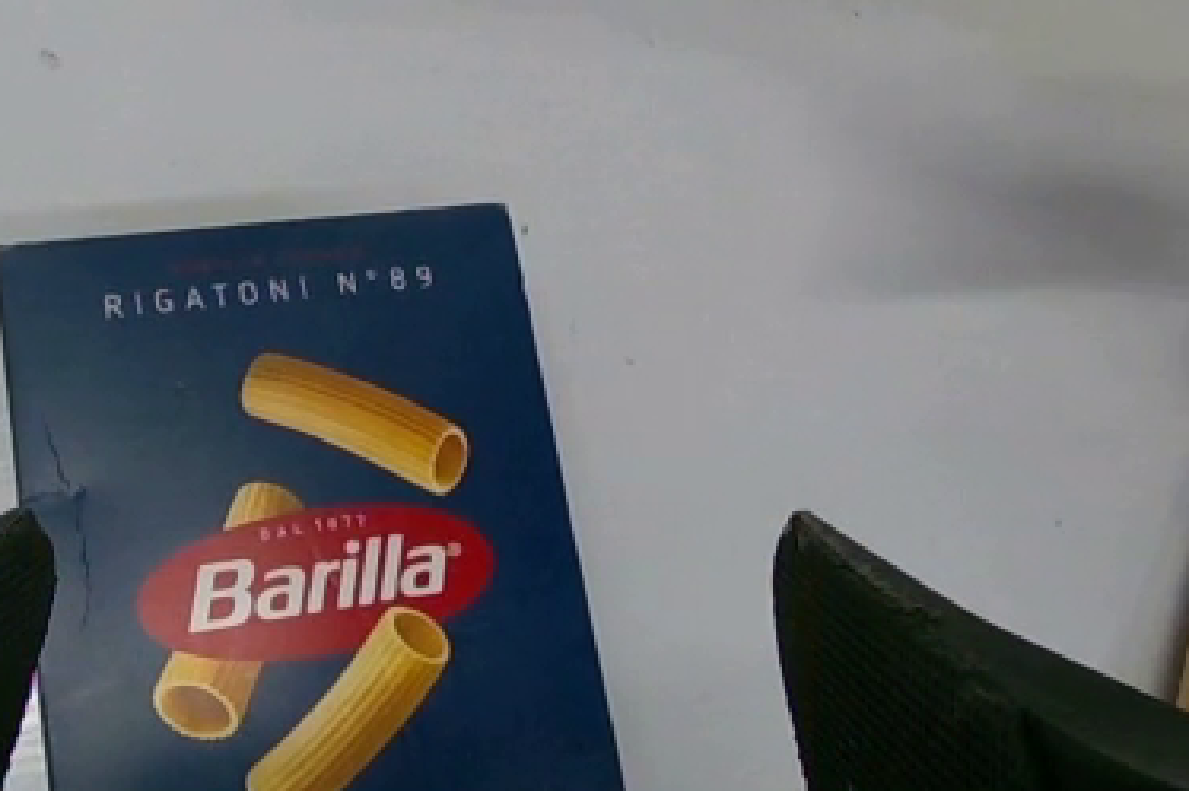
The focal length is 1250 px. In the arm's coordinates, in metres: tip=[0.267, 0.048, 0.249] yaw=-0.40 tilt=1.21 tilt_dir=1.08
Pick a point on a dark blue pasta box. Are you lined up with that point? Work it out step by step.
Dark blue pasta box: pixel (313, 605)
Where the gripper would land if it went straight down: (288, 663)
Gap right in the image ≈ 0.006 m
Gap up in the image ≈ 0.013 m
Image right, in the arm's axes = (cos(yaw), sin(yaw)) = (cos(-0.40), sin(-0.40)) = (0.921, -0.389)
Image up, in the arm's axes = (-sin(yaw), cos(yaw)) = (0.389, 0.921)
Move = gap right · image right + gap up · image up = 0.006 · (0.921, -0.389) + 0.013 · (0.389, 0.921) = (0.011, 0.010) m
Goal = tip + move = (0.267, 0.048) + (0.011, 0.010) = (0.278, 0.058) m
Distance to move = √(0.011² + 0.010²) = 0.015 m
Lined up (within 0.02 m)? 0.015 < 0.02, so yes
